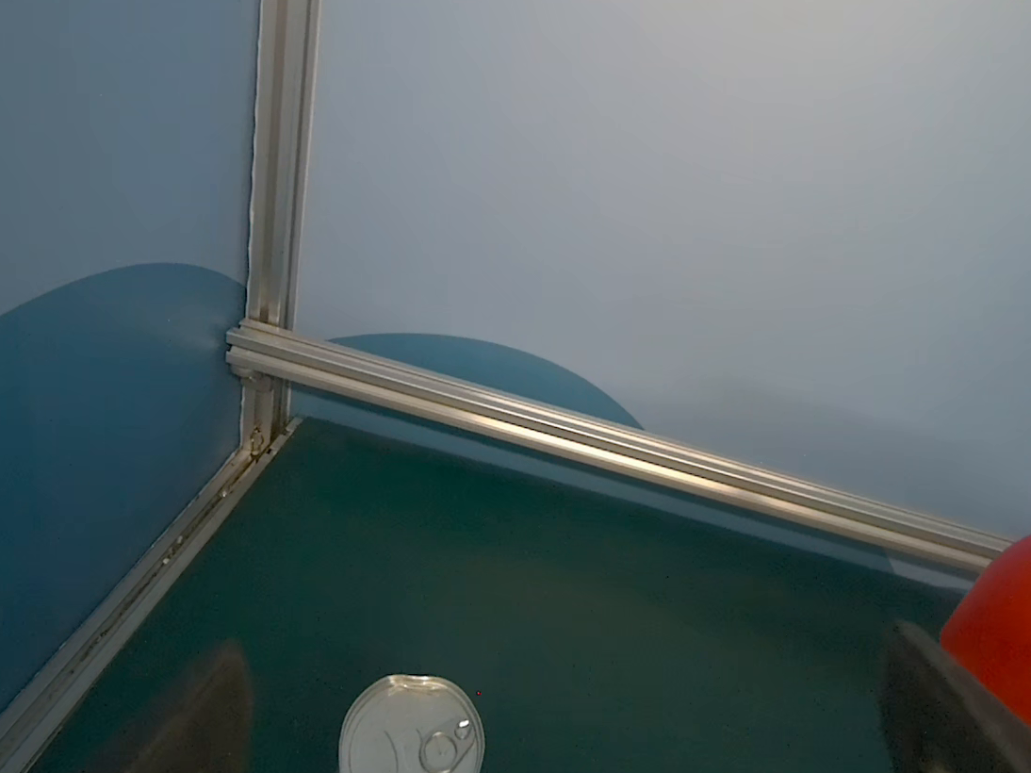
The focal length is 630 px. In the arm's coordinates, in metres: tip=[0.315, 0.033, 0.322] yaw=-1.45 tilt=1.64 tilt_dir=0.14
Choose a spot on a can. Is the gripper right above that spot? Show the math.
Can: at (412, 733)
Where the gripper would land: below the picture
Offset right in the picture ≈ -0.010 m
Offset up in the picture ≈ 0.148 m
Picture right, in the arm's axes = (cos(yaw), sin(yaw)) = (cos(-1.45), sin(-1.45)) = (0.121, -0.993)
Picture up, in the arm's axes = (-sin(yaw), cos(yaw)) = (0.993, 0.121)
Move = offset right × picture right + offset up × picture up = -0.010 × (0.121, -0.993) + 0.148 × (0.993, 0.121) = (0.146, 0.028) m
Goal = tip + move = (0.315, 0.033) + (0.146, 0.028) = (0.461, 0.061) m
Distance to move = √(0.146² + 0.028²) = 0.149 m
Lined up (within 0.02 m)? 0.149 ≥ 0.02, so no
